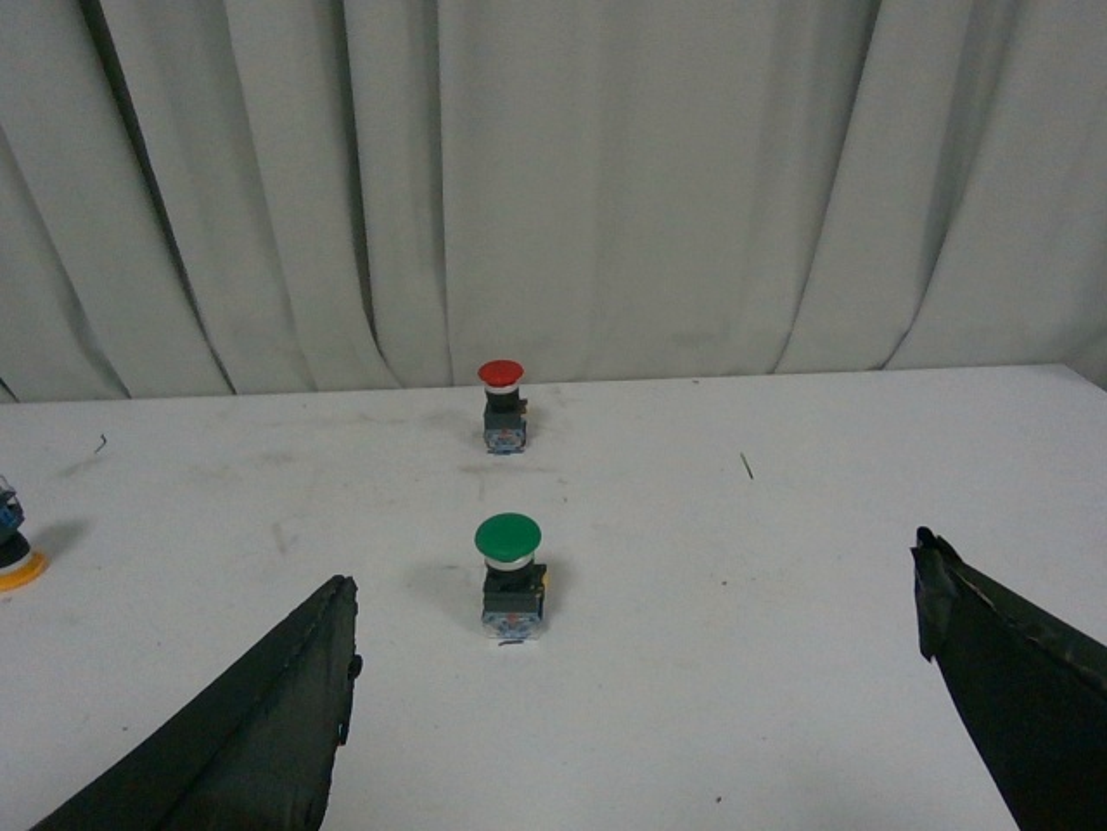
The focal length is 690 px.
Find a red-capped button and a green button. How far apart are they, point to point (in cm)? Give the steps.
Red-capped button: pixel (497, 373), depth ≈ 57.8 cm
Green button: pixel (509, 537), depth ≈ 39.2 cm
Gap in the image plane ≈ 10.9 cm
Depth gap = 57.8 − 39.2 = 18.6 cm
Total distance = √(gap in the image plane² + depth gap²) = √(10.9² + 18.6²) = 21.6 cm
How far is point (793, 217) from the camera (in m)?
0.610
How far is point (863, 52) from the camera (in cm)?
53.5
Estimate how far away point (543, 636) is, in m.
0.428
